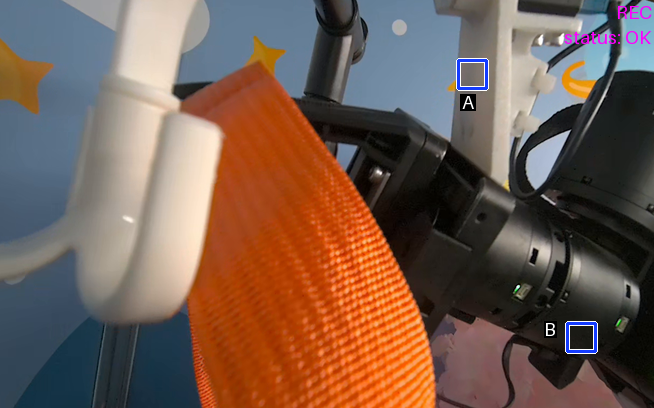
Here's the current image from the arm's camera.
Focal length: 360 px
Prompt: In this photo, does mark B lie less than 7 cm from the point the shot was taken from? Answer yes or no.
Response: No.

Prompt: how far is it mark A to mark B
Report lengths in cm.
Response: 11.7 cm.

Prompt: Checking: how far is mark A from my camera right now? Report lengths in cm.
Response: 13.4 cm.

